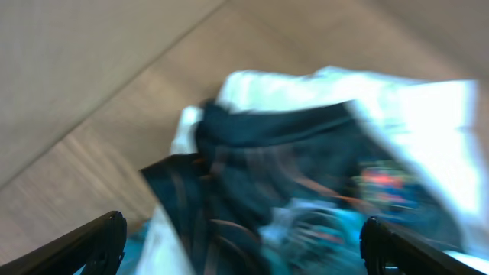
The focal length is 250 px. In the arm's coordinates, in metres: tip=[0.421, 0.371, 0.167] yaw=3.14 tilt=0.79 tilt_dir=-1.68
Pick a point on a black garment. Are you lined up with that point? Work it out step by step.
Black garment: at (273, 157)
Spot straight below the gripper: (226, 222)
Gap right in the picture ~ 0.039 m
Gap up in the picture ~ 0.056 m
Picture right, in the arm's axes = (cos(yaw), sin(yaw)) = (cos(3.14), sin(3.14)) = (-1.000, 0.002)
Picture up, in the arm's axes = (-sin(yaw), cos(yaw)) = (-0.002, -1.000)
Move = gap right * picture right + gap up * picture up = 0.039 * (-1.000, 0.002) + 0.056 * (-0.002, -1.000) = (-0.039, -0.056) m
New position = tip + move = (0.421, 0.371) + (-0.039, -0.056) = (0.382, 0.315) m
Length of the move = sqrt((-0.039)**2 + (-0.056)**2) = 0.068 m
Lined up (within 0.02 m)? 0.068 >= 0.02, so no
